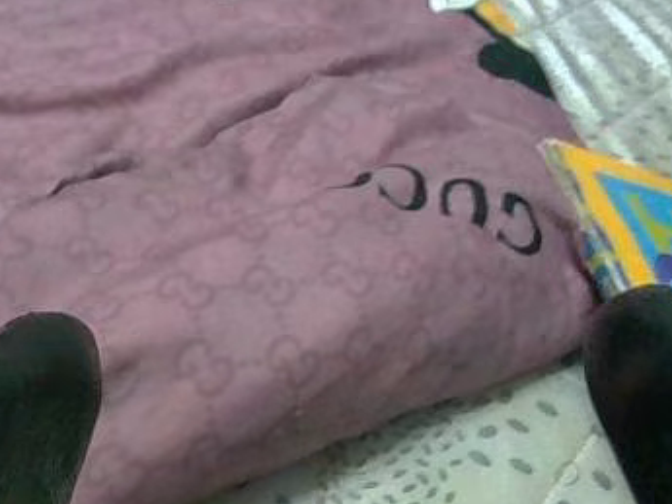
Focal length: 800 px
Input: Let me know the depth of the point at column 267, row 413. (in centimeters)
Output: 20.5 centimeters
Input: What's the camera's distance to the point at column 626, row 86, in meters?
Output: 0.502 meters
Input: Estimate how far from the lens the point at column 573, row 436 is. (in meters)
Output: 0.273 meters
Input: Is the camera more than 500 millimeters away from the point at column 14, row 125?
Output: no
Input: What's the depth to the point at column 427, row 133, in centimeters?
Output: 34.0 centimeters
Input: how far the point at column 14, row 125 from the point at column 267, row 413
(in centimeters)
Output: 19.6 centimeters
